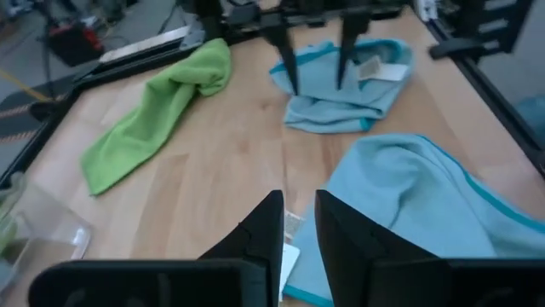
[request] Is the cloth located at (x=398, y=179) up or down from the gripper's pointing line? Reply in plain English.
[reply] In the end effector's frame, the vertical direction toward the cloth located at (x=398, y=179) is down.
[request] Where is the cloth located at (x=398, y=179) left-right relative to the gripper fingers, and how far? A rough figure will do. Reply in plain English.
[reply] 10 cm to the right to line up with the cloth located at (x=398, y=179).
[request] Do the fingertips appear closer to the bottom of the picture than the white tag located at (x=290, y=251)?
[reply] No.
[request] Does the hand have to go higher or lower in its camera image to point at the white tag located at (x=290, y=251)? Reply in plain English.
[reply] It's down.
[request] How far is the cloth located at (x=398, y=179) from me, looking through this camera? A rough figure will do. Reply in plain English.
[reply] About 26 cm from the camera.
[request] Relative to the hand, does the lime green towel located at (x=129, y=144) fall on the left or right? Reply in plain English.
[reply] Left, that's it.
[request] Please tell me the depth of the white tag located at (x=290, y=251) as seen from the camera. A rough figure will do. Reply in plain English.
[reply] 25 cm from the camera.
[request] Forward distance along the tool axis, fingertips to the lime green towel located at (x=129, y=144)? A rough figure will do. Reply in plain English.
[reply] Around 31 cm to go.
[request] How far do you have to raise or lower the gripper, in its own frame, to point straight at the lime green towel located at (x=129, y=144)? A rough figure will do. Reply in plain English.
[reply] The gripper's vertical error to the lime green towel located at (x=129, y=144), expressed in its own frame, is 7 cm down.
